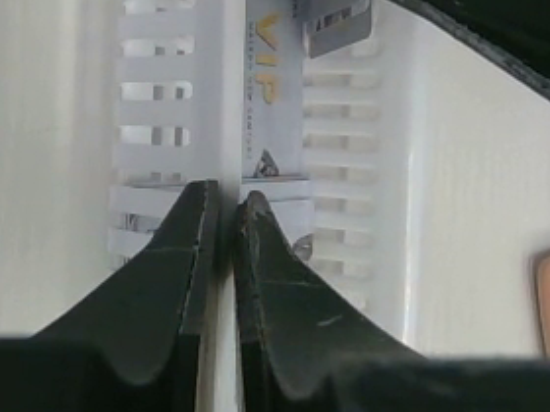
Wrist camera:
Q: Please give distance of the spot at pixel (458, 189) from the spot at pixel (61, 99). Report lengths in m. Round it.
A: roughly 0.14 m
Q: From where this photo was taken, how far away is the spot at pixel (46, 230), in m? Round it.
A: I'd say 0.21 m.
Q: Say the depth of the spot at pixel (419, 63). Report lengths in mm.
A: Maybe 261 mm.
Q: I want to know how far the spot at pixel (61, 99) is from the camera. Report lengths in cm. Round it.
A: 21 cm.
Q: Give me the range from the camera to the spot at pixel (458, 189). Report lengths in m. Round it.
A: It's 0.27 m away.
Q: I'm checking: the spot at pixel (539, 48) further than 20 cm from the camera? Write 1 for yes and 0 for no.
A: 0
